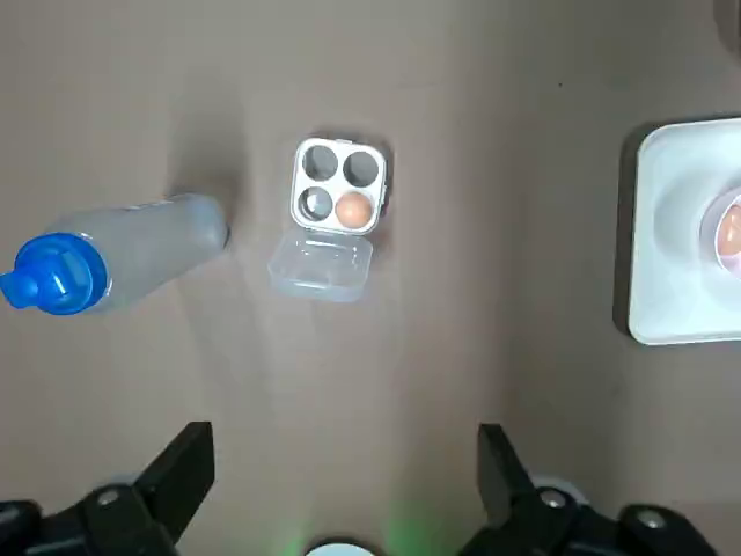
distance from camera to the egg at (353, 209) = 498 mm
the egg at (353, 209) vert. offset from the tool axis, wrist cam = up by 90 mm
